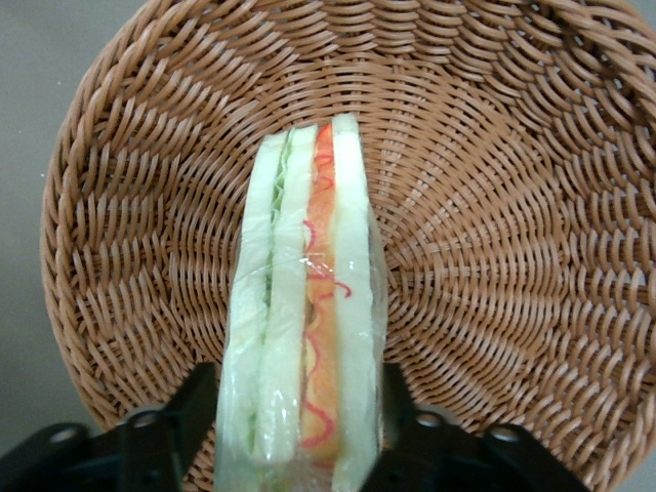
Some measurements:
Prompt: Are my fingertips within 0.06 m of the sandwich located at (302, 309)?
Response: Yes

